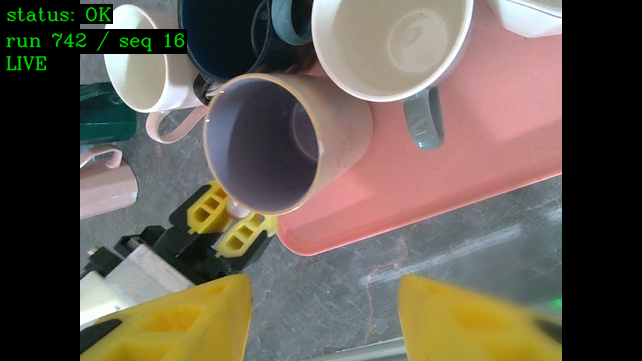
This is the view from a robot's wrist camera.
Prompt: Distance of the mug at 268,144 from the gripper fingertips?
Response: Approximately 16.8 cm.

